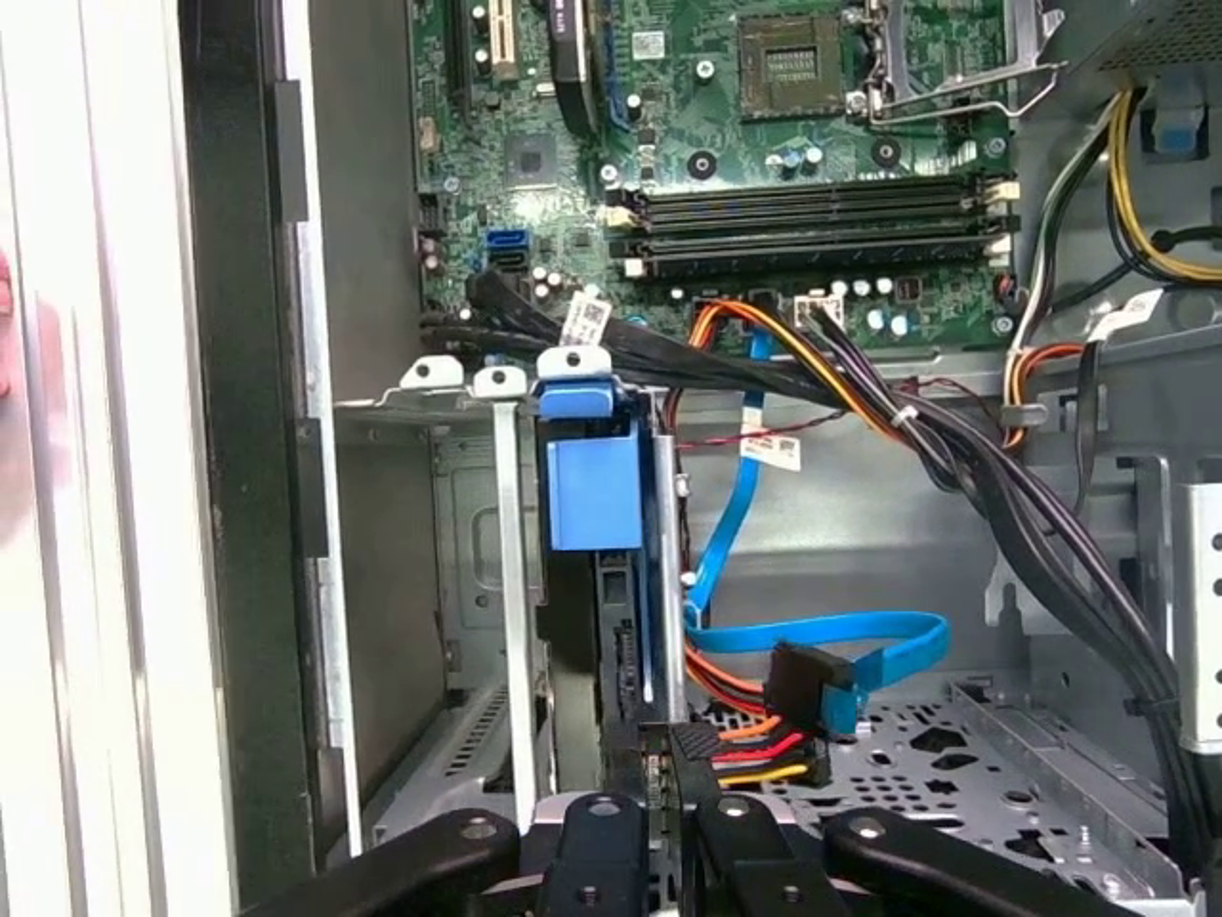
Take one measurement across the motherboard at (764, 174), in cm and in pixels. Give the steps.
Real span ≈ 24.3 cm
Edge pixels: (419, 174), (1011, 174)
Span in the image = 1011 - 419 = 592 px
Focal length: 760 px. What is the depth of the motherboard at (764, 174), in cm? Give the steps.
Distance from the camera = focal length · real span / span in the image = 760 · 24.3 / 592 = 31.2 cm
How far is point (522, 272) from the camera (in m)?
0.316
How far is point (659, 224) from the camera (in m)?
0.309
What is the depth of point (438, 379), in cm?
18.0
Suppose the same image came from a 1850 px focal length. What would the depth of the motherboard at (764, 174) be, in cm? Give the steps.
Distance from the camera = focal length · real span / span in the image = 1850 · 24.3 / 592 = 75.9 cm
